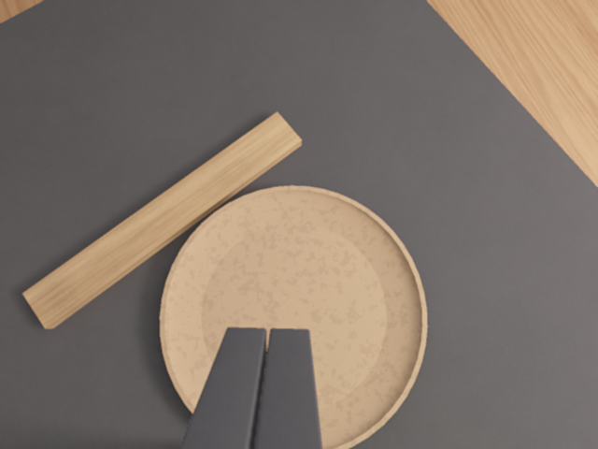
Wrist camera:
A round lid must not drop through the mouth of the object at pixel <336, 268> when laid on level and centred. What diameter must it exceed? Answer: 13.6 cm
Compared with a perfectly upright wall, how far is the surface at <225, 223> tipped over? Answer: 66 deg
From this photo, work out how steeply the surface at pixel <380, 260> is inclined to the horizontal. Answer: 17 deg
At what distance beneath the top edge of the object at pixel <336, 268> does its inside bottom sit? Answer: 0.8 cm
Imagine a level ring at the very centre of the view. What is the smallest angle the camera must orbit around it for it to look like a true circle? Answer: 13 deg
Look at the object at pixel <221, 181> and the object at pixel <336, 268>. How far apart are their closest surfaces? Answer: 0.6 cm
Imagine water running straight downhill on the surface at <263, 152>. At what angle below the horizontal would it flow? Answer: 0 deg
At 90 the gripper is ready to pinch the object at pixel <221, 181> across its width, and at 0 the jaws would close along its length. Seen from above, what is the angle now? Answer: 40 deg
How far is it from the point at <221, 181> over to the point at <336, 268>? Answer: 8.3 cm
